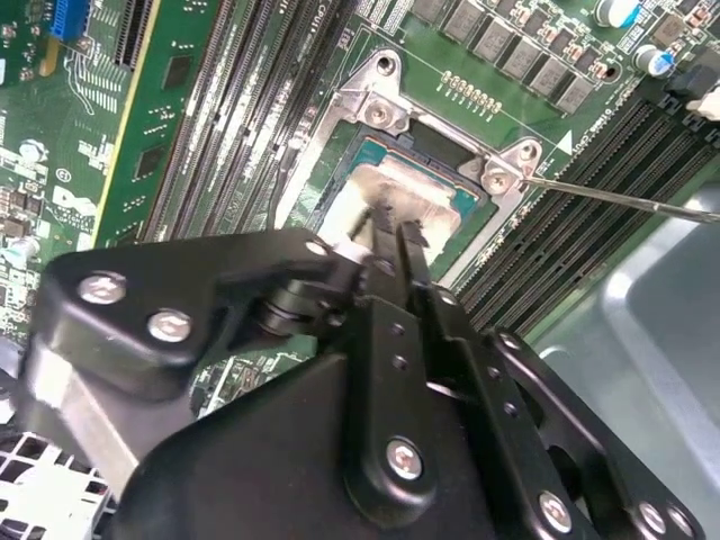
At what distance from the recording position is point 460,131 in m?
0.146

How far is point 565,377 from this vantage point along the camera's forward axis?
180mm

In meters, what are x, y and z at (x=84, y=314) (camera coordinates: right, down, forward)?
(-0.038, 0.007, 0.062)

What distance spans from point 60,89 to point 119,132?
0.157ft

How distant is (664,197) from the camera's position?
0.516 feet

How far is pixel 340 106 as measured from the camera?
0.142m

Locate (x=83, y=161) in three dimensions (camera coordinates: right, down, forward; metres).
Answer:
(-0.096, -0.037, 0.155)

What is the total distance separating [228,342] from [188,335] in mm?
31

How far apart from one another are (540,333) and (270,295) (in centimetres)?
13.8

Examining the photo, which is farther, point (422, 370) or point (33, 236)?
point (33, 236)

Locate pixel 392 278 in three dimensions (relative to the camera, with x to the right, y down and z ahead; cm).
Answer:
(0.9, 0.3, 12.1)

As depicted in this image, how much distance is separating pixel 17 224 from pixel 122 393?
0.144 m

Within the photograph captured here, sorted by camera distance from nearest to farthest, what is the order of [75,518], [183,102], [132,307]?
[132,307] < [183,102] < [75,518]

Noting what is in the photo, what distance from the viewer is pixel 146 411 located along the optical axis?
0.208 ft

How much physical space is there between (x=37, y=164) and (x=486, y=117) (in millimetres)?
156

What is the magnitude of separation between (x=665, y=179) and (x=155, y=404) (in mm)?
170

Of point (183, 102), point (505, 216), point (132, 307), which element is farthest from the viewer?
point (505, 216)

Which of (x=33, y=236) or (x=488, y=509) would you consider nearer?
(x=488, y=509)

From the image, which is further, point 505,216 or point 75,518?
point 75,518

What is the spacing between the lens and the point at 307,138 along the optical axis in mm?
148

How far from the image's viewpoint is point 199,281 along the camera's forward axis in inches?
3.15

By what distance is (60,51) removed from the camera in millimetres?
134

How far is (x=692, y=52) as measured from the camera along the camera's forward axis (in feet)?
0.421
